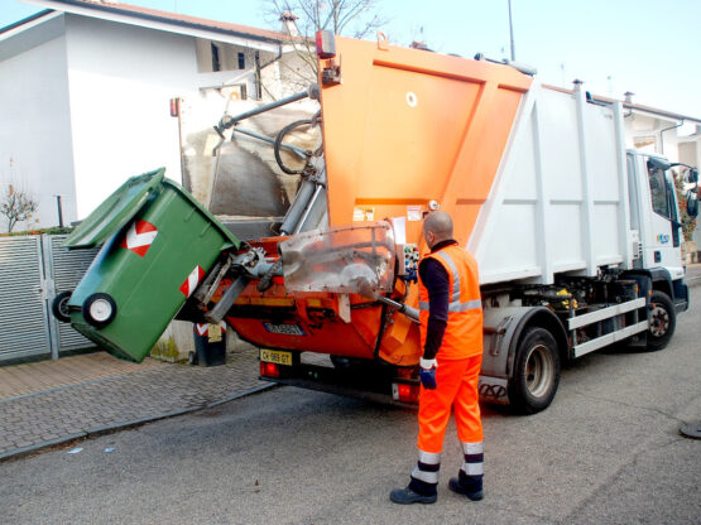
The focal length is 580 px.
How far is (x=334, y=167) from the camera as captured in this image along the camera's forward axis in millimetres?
3440

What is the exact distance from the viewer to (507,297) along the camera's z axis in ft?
16.2

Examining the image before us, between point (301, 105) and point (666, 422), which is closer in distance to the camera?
point (666, 422)

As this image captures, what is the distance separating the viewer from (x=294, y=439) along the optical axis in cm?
435

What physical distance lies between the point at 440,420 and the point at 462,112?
218 centimetres

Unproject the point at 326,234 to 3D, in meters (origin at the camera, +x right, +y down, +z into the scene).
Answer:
(-0.14, -0.16, 3.36)

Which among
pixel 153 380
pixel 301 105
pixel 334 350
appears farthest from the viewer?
pixel 153 380

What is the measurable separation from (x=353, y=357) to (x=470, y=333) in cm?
127

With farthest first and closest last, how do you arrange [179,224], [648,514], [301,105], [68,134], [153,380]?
[68,134], [153,380], [301,105], [179,224], [648,514]

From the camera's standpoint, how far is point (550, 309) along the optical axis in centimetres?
492

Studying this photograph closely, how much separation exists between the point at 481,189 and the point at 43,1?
40.1ft

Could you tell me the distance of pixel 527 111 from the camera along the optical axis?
4661 millimetres

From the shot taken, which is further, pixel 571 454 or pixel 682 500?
pixel 571 454

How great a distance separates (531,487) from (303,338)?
1770mm

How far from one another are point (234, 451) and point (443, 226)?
2.28 meters

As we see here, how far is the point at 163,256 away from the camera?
333 cm

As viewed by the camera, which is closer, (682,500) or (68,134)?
(682,500)

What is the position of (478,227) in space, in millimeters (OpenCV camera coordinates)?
(935, -255, 4280)

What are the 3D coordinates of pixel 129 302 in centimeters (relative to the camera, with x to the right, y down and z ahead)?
(-120, 22, 319)

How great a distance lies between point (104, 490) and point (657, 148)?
25458 mm

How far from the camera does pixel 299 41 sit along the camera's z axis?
42.0 ft

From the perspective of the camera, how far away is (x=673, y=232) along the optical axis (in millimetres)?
7264

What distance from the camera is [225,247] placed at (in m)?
3.61
